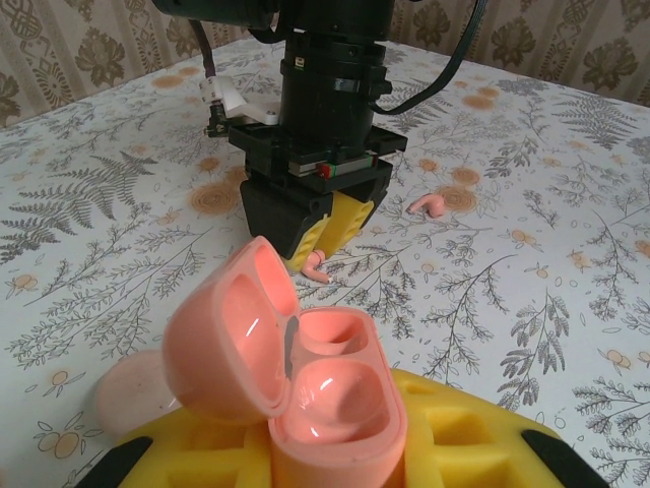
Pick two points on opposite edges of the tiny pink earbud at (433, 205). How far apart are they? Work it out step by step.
True span ≈ 2.5 cm
Endpoints: (416, 201), (445, 208)
Span in pixels = √((445 - 416)² + (208 - 201)²) = 30 px
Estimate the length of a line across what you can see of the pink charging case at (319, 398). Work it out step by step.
True span ≈ 4.1 cm
Endpoints: (195, 289), (399, 468)
Span in pixels = √((399 - 195)² + (468 - 289)²) = 271 px
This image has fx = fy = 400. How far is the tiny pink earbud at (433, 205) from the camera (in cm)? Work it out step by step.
Depth = focal length × true span / span in pixels = 400 × 2.5 / 30 = 33.3 cm
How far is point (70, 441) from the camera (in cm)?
20.8
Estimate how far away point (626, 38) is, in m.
0.542
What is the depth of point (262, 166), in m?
0.223
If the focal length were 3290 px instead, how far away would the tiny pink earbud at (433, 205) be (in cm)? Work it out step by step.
Depth = focal length × true span / span in pixels = 3290 × 2.5 / 30 = 274.2 cm
